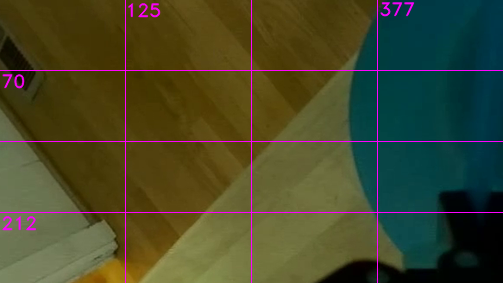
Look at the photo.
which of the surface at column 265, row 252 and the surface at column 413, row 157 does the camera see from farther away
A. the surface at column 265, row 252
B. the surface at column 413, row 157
A. the surface at column 265, row 252
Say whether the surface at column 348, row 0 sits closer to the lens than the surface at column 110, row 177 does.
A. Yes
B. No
A. Yes
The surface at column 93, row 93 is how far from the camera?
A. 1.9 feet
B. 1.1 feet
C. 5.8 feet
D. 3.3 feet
C. 5.8 feet
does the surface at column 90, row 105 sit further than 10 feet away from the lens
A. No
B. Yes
A. No
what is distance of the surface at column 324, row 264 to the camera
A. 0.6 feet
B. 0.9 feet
B. 0.9 feet
